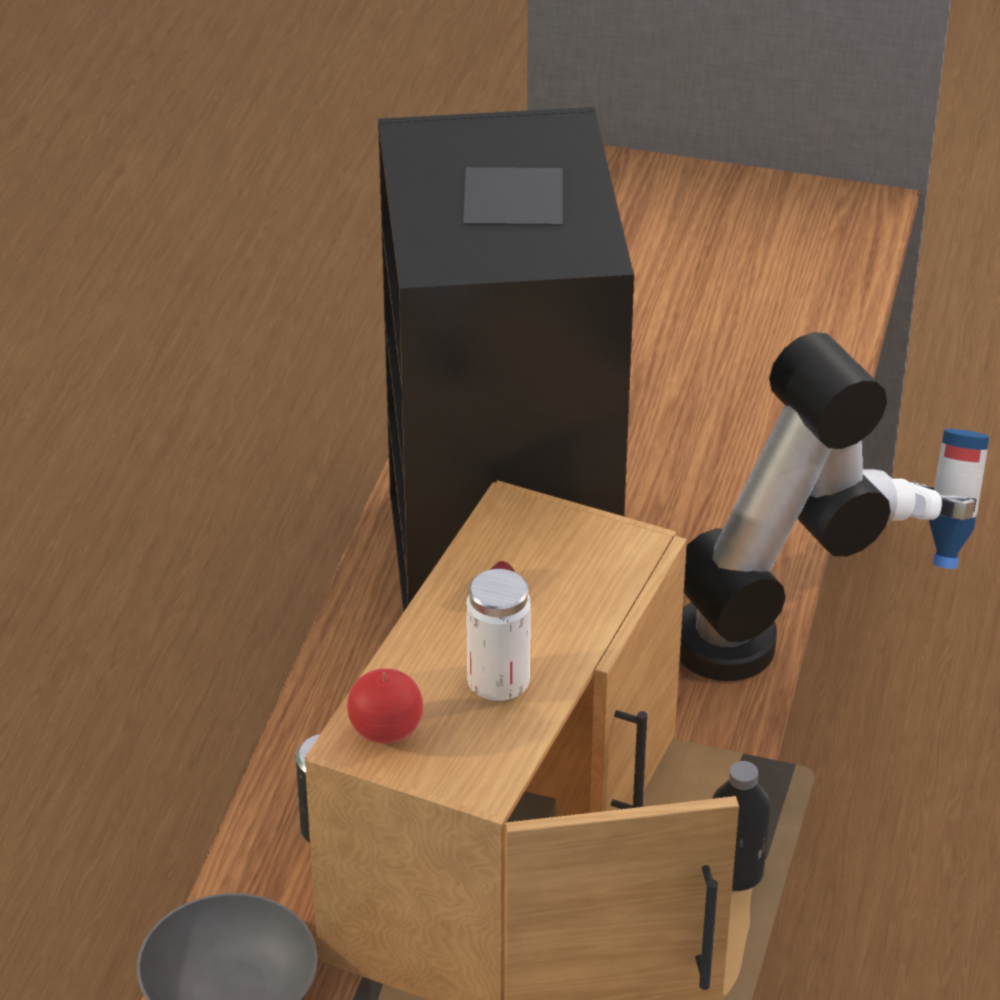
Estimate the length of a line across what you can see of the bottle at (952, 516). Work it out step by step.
Actual size ≈ 17.0 cm
Opposite edges: (944, 567), (967, 431)
Size in pixels = √((967 - 944)² + (567 - 431)²) = 138 px
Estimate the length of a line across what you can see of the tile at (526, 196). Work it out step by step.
Actual size ≈ 10.6 cm
Opposite edges: (465, 196), (562, 196)
Size in pixels = 562 - 465 = 97 px
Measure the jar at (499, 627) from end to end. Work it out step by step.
Actual size ≈ 13.9 cm
Opposite edges: (499, 569), (499, 700)
Size in pixels = 700 - 569 = 131 px
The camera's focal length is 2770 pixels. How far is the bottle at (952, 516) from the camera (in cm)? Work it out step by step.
Depth = focal length × actual size / size in pixels = 2770 × 17.0 / 138 = 341.2 cm
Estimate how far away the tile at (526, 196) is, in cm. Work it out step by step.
Depth = focal length × actual size / size in pixels = 2770 × 10.6 / 97 = 302.7 cm
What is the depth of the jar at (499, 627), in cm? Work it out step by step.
Depth = focal length × actual size / size in pixels = 2770 × 13.9 / 131 = 293.9 cm
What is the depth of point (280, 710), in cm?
322.9
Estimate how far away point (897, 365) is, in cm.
425.6
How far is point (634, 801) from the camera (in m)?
2.98
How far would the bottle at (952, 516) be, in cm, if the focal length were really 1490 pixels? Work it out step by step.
Depth = focal length × actual size / size in pixels = 1490 × 17.0 / 138 = 183.6 cm
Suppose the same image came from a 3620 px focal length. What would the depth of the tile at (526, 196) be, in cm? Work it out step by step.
Depth = focal length × actual size / size in pixels = 3620 × 10.6 / 97 = 395.6 cm
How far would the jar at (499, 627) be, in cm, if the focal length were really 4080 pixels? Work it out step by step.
Depth = focal length × actual size / size in pixels = 4080 × 13.9 / 131 = 432.9 cm
